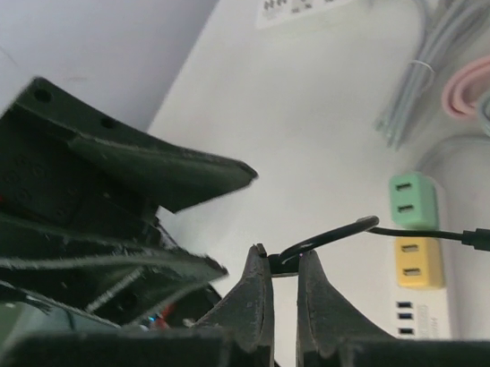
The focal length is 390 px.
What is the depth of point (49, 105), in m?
0.188
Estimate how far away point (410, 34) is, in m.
0.418
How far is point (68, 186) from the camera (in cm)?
19.8
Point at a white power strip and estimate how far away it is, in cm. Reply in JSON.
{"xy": [292, 12], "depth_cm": 49.0}
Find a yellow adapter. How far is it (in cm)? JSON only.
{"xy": [418, 250], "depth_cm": 28.7}
